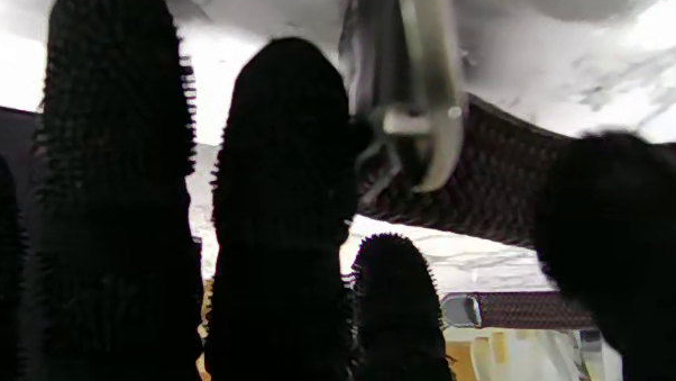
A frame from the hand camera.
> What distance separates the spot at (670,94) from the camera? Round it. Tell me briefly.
Close to 6 in.
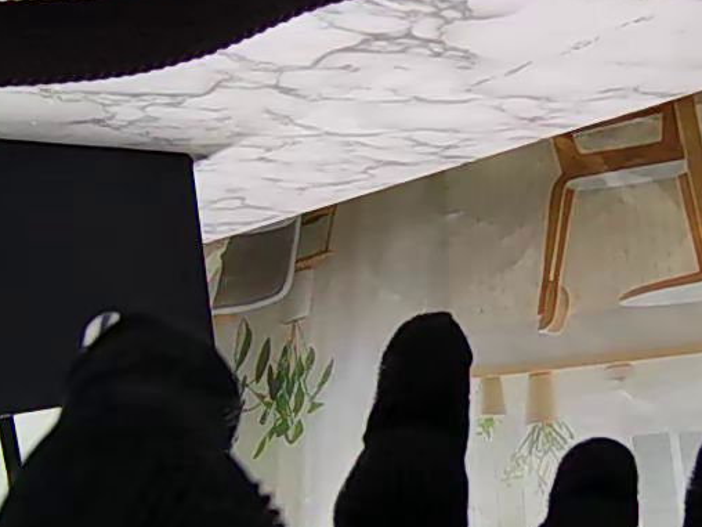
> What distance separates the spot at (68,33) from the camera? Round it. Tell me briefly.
Close to 11 in.
